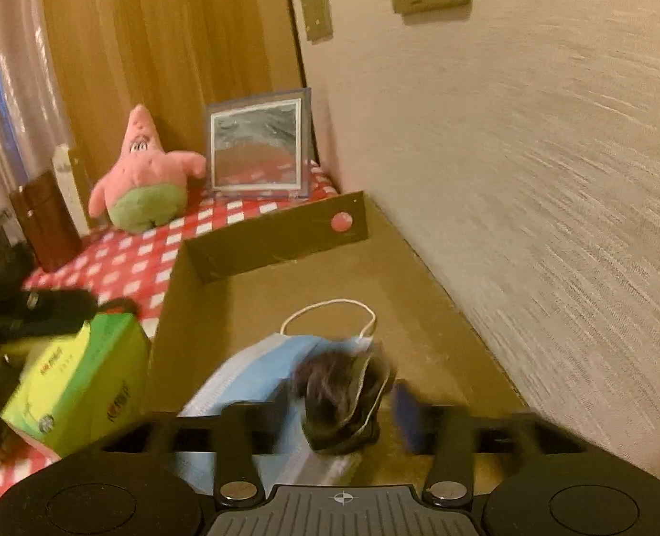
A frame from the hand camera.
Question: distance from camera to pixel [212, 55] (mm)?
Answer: 573

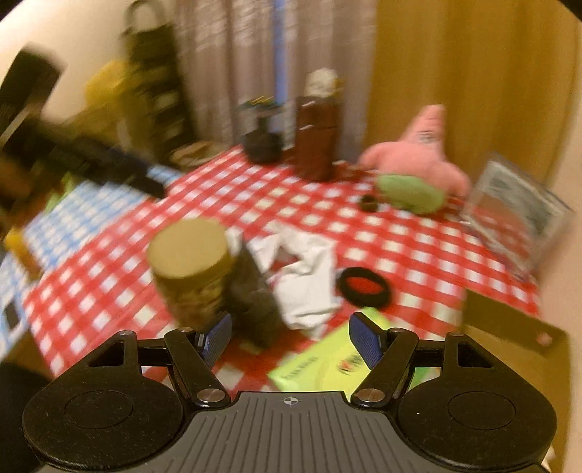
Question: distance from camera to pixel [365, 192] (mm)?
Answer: 579

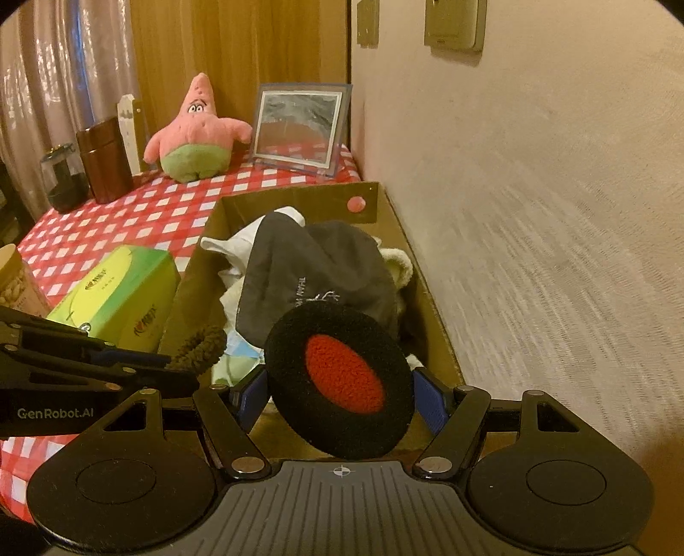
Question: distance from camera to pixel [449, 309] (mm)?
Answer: 215

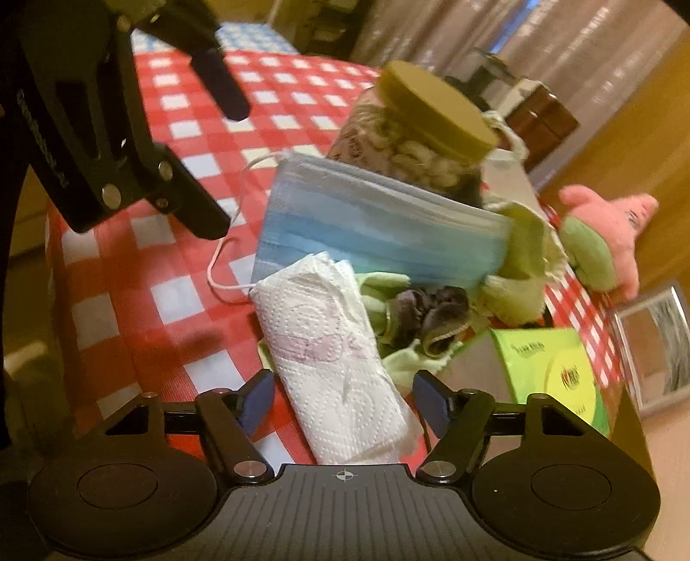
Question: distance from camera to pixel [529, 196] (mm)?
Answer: 202

